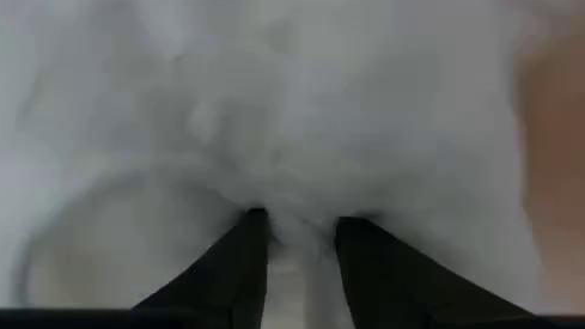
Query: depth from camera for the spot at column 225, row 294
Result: Close to 6.0 cm.
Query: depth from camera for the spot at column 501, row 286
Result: Close to 11.2 cm.
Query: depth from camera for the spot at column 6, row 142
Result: Close to 12.7 cm.
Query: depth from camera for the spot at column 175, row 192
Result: Close to 11.9 cm.
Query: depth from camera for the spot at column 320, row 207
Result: Close to 11.2 cm.
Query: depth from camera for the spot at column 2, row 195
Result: Close to 13.4 cm.
